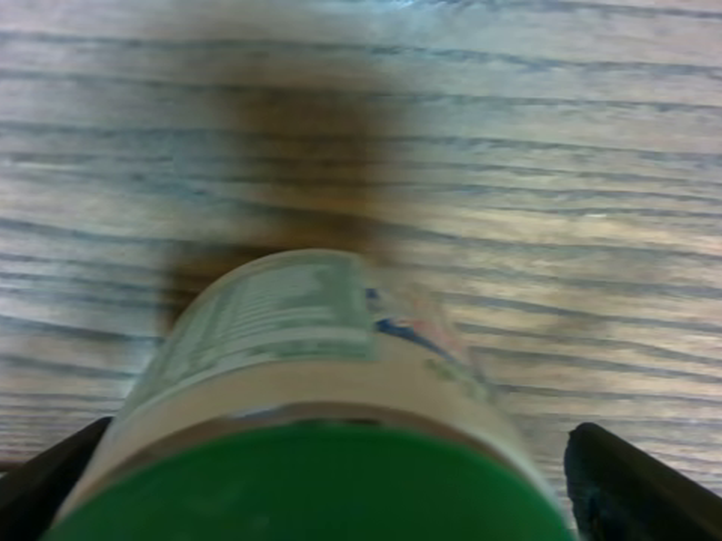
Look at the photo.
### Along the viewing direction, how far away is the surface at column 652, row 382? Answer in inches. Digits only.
4.9

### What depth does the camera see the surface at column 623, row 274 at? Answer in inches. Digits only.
4.5

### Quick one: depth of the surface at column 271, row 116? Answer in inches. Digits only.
3.8

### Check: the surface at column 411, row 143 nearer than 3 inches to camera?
No.

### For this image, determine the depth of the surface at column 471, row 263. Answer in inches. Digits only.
4.3

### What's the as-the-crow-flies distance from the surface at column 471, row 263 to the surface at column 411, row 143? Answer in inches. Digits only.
1.2

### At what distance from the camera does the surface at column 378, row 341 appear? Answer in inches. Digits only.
2.8

